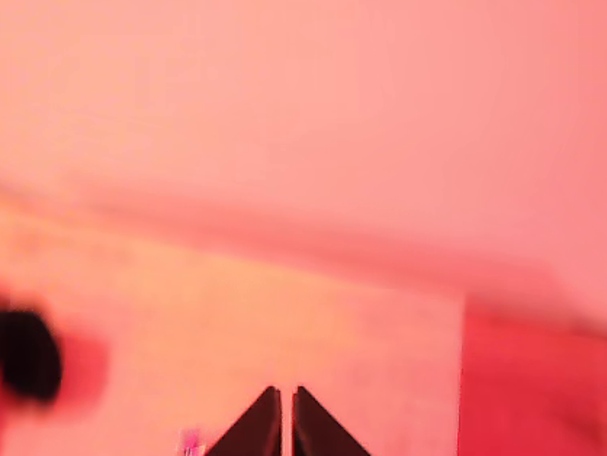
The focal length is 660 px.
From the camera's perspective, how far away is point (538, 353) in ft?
2.01

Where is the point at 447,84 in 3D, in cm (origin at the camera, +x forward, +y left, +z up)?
(49.9, -10.6, 10.5)

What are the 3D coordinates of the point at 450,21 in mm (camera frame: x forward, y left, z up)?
(465, -100, 141)

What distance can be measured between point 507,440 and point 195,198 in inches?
13.84

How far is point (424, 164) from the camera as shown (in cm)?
55.4

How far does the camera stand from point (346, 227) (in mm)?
623

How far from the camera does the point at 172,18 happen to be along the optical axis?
0.50 metres

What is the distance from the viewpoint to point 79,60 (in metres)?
0.55

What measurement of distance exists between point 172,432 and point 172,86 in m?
0.29

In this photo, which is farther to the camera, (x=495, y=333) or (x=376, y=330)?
(x=495, y=333)

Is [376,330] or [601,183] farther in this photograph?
[601,183]

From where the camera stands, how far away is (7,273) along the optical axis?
0.44 meters

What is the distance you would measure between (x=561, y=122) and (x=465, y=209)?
0.11m

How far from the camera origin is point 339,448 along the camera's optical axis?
0.331 ft

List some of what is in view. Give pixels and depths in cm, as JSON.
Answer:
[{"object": "shelf", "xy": [279, 330], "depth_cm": 42.9}]

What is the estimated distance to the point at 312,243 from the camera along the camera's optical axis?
2.118 ft

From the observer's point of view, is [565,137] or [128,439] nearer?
[128,439]
